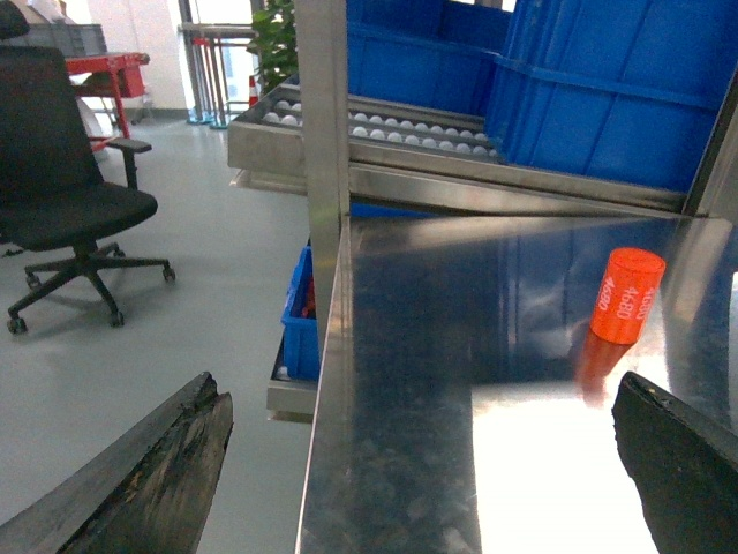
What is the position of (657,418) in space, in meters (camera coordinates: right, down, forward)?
(0.052, 0.024, 0.085)

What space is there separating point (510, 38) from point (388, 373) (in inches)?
31.57

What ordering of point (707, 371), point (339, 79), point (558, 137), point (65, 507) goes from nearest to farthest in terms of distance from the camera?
point (65, 507) < point (707, 371) < point (339, 79) < point (558, 137)

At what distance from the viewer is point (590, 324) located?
477 mm

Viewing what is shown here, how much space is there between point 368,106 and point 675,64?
0.65m

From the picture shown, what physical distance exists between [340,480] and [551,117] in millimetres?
691

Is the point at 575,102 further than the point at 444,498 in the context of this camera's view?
Yes

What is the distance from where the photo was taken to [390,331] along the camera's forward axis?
47.0cm

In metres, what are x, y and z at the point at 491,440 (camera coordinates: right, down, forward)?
(0.086, 0.115, 0.347)

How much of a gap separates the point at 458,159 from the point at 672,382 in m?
0.47

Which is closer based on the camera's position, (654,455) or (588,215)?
(654,455)

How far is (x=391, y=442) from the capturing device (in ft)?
1.13

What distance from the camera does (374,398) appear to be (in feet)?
1.26

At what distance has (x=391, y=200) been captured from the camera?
0.76 m

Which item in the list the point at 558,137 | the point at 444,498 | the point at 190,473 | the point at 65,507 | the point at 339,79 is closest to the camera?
the point at 65,507

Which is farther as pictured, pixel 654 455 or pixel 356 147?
pixel 356 147

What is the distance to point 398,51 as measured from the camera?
1134 millimetres

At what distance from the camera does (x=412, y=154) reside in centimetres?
74.6

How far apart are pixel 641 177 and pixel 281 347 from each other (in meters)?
0.85

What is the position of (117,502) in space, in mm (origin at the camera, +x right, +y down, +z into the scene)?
(-36, 30, 65)

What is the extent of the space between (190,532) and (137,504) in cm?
2.3

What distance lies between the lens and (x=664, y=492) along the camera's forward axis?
84mm

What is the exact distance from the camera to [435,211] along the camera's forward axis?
0.76 m
